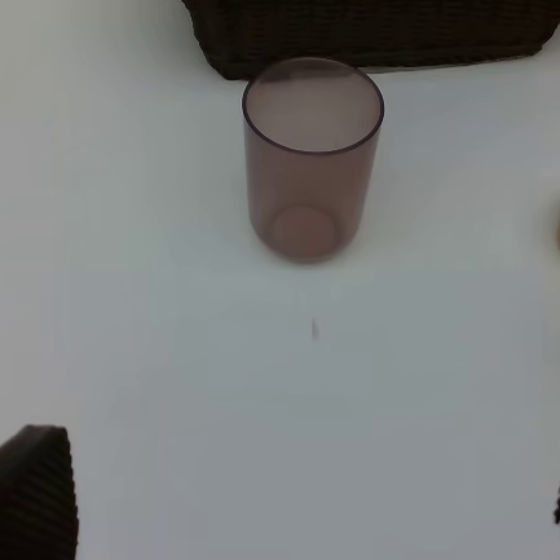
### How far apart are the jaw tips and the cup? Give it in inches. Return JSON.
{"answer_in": 9.5}

